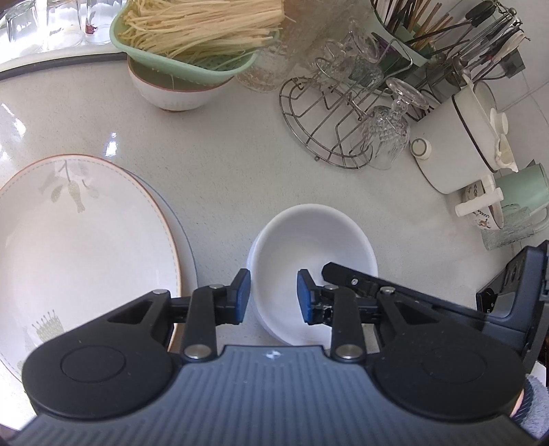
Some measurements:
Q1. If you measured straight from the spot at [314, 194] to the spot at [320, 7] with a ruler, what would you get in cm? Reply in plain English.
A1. From the spot at [314, 194] to the spot at [320, 7] it is 25.0 centimetres.

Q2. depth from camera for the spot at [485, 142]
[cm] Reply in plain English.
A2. The depth of the spot at [485, 142] is 30.8 centimetres.

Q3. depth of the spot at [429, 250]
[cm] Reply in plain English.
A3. The camera sees the spot at [429, 250] at a depth of 37.4 centimetres.

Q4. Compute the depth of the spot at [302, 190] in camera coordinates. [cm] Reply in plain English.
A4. From the lens, the spot at [302, 190] is about 29.6 centimetres away.

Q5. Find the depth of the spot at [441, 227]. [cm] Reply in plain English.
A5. In this image, the depth of the spot at [441, 227] is roughly 41.6 centimetres.

